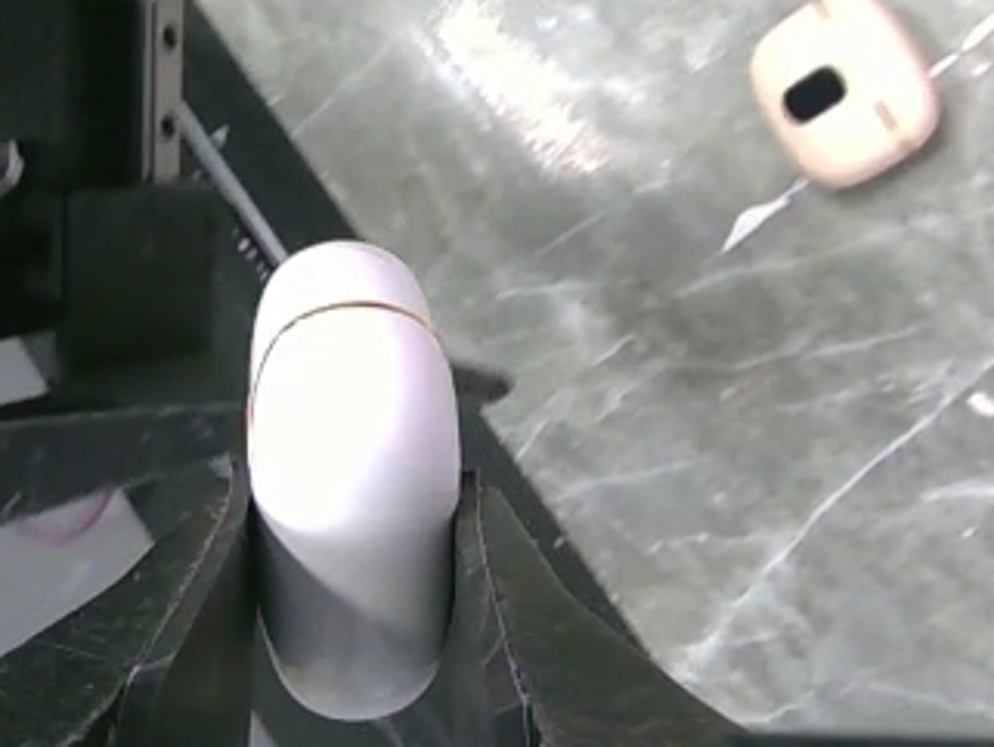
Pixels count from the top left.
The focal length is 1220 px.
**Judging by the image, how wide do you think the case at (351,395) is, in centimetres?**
That'd be about 2.2 cm.

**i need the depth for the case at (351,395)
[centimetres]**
It's roughly 12.5 cm from the lens.

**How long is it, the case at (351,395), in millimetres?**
Estimated 55 mm.

